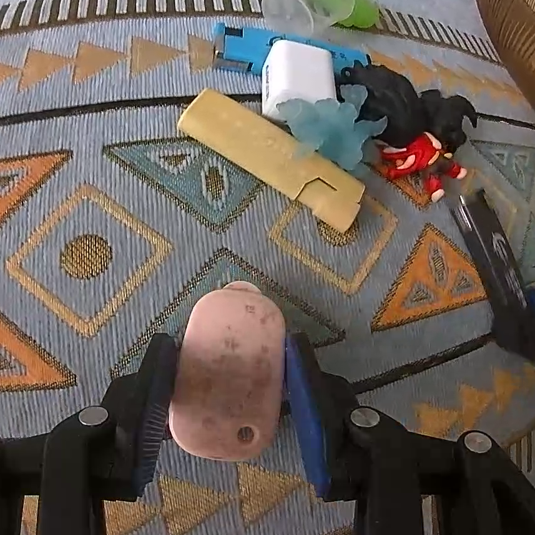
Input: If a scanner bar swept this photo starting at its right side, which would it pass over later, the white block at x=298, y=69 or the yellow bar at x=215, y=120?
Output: the yellow bar
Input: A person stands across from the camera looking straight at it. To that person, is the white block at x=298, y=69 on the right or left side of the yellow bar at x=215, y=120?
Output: left
